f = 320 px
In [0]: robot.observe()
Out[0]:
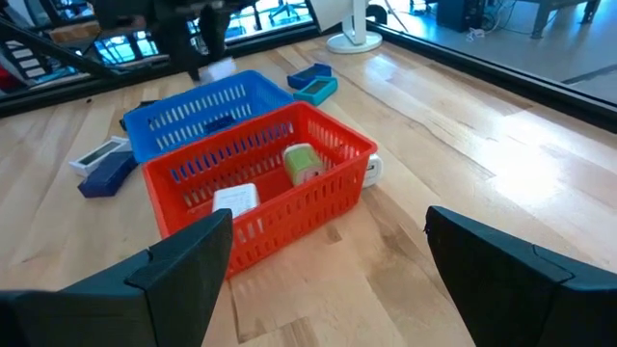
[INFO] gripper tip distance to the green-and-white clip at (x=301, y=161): 6.6 inches
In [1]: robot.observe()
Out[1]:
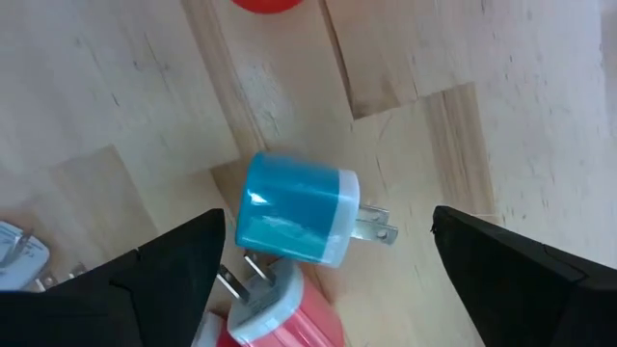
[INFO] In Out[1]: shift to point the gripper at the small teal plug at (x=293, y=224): Left 0.6 inches, up 0.2 inches
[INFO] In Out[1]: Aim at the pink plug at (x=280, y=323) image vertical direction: Down
